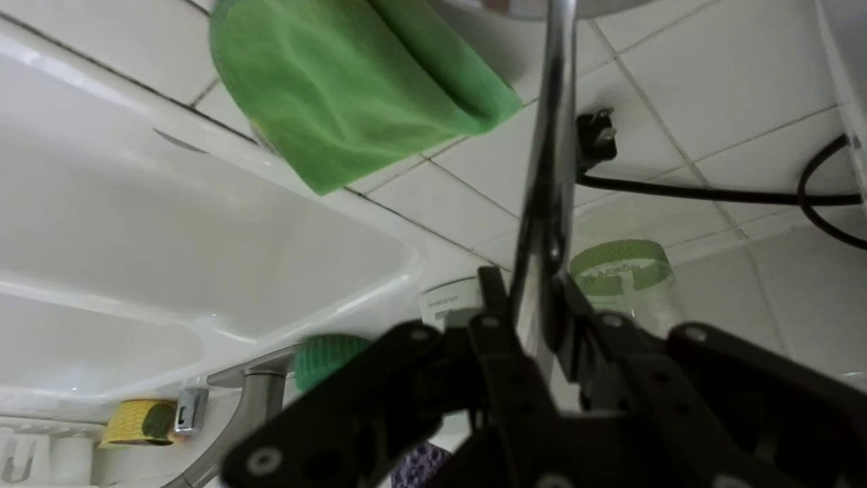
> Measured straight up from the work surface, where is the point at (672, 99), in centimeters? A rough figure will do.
0 centimeters
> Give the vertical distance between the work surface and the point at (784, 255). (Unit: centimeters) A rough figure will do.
2 centimeters
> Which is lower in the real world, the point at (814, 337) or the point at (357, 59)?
The point at (357, 59)
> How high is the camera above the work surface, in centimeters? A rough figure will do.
18 centimeters
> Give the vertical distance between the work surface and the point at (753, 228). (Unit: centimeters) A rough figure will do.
0 centimeters
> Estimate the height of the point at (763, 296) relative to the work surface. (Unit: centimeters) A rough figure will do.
5 centimeters
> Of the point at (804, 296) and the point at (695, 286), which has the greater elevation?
The point at (804, 296)
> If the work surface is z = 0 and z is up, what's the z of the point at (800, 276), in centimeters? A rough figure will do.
4 centimeters
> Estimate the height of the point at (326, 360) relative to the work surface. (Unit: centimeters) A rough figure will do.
3 centimeters
